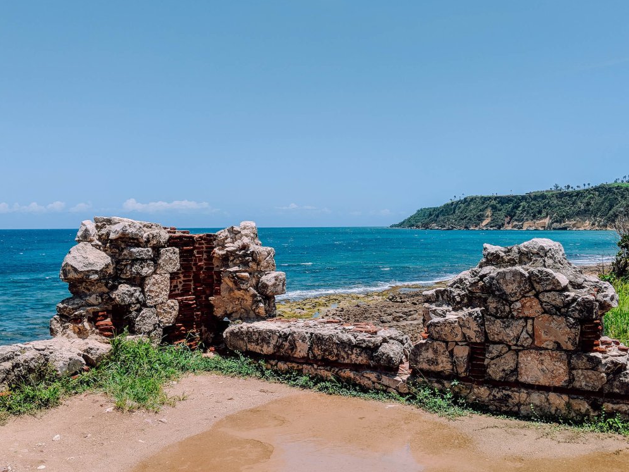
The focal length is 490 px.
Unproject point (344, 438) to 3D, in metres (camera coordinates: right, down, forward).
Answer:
(0.37, 2.50, 6.09)

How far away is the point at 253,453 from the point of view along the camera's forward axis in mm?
5714

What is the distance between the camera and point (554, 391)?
641 centimetres

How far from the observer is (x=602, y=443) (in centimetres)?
569

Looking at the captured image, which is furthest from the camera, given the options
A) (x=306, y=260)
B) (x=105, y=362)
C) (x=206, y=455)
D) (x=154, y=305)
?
(x=306, y=260)

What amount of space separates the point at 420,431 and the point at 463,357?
4.16ft

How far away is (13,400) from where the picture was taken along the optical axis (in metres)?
6.57

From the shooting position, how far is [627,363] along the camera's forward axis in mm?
6070

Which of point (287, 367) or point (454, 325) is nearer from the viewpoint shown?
point (454, 325)

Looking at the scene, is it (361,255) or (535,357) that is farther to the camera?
(361,255)

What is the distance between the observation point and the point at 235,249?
10008mm

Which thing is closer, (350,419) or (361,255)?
(350,419)

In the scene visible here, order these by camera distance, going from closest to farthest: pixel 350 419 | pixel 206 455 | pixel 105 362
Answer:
pixel 206 455 < pixel 350 419 < pixel 105 362

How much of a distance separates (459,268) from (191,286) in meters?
38.3

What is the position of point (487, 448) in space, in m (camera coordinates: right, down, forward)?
(2.02, 2.49, 5.71)

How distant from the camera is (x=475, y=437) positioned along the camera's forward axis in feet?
19.7

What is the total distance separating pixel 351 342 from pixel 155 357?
11.2 feet

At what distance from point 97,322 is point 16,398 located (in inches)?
88.2

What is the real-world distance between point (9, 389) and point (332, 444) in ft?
14.6

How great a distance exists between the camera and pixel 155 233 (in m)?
9.40

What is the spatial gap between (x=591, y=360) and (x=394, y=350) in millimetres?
2682

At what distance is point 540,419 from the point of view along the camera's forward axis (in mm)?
6402

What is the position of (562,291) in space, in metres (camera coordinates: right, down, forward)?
(3.23, 0.72, 6.31)
